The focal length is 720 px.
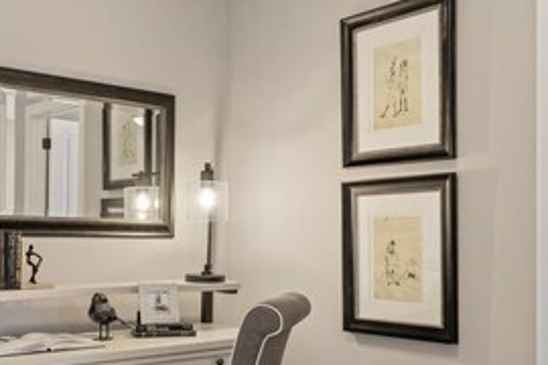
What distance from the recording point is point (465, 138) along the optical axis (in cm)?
267

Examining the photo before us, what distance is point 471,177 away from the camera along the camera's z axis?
265 centimetres

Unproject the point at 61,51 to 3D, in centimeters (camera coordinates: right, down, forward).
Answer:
(-89, -54, 305)

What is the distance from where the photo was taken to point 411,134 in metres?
2.83

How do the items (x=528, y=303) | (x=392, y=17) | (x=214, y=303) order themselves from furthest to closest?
(x=214, y=303), (x=392, y=17), (x=528, y=303)

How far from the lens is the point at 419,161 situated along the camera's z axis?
2.81 metres

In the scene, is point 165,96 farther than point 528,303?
Yes

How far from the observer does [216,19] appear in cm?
364

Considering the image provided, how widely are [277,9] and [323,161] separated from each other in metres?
0.79

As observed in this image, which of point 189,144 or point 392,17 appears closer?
point 392,17

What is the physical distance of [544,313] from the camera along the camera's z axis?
2380mm

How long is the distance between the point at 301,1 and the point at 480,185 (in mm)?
1248

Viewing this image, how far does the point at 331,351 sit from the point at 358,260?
43cm

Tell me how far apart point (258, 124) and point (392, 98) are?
2.59 ft

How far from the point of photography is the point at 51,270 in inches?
117

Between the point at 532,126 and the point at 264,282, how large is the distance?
1453mm

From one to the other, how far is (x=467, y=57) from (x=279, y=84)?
3.23 ft

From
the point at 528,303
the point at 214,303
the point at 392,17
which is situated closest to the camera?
the point at 528,303

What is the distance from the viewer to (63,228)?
118 inches

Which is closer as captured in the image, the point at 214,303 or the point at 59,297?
the point at 59,297

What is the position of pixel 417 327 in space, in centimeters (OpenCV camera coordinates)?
(54, 56, 274)

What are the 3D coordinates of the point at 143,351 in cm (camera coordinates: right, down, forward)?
(-48, 62, 258)

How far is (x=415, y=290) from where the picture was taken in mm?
2768
